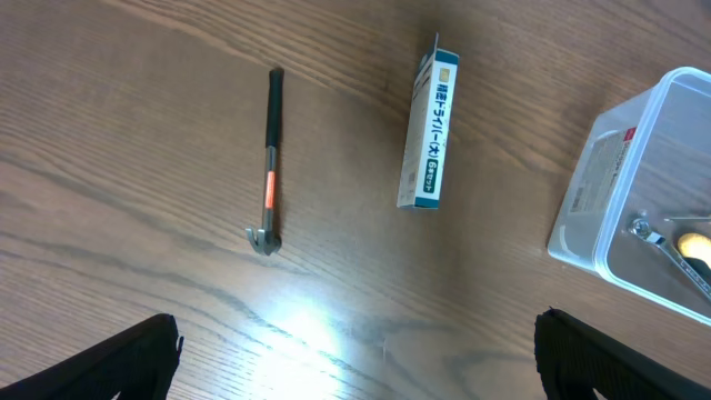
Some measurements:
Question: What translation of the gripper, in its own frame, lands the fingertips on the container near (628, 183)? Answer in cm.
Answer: You'd move 21.5 cm to the right, 4.1 cm down and 19.0 cm forward.

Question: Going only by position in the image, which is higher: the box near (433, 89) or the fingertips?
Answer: The box near (433, 89) is higher in the image.

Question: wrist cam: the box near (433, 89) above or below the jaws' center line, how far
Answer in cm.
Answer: Target offset 2.3 cm up.

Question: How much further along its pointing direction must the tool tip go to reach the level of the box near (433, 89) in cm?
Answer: About 24.0 cm, forward only.

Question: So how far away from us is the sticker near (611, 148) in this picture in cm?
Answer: Roughly 32.8 cm.

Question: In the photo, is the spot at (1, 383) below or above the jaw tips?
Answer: The spot at (1, 383) appears below the jaw tips in the photo.

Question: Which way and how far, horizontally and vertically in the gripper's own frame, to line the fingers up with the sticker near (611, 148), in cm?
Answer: Aligning the claw with the sticker near (611, 148) in the gripper frame takes 23.2 cm to the right and 2.9 cm down.

